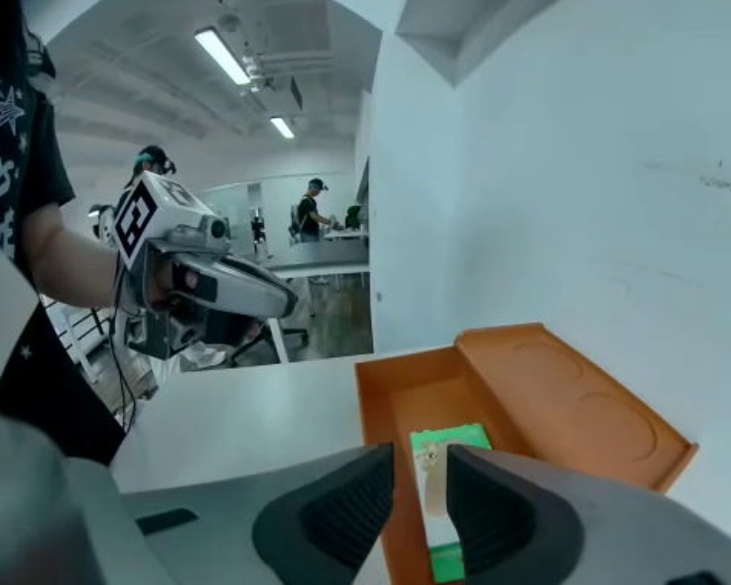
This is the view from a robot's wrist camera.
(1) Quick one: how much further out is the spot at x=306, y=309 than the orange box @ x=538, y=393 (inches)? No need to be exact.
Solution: 104 inches
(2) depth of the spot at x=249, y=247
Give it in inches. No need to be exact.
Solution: 204 inches
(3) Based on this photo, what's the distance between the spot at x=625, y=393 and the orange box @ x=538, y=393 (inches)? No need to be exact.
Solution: 4 inches
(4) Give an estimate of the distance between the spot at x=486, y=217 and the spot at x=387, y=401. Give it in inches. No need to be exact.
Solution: 16 inches
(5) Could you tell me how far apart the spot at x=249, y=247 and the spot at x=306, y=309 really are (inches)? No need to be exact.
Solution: 129 inches
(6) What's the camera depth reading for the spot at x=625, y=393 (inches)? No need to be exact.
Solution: 5 inches
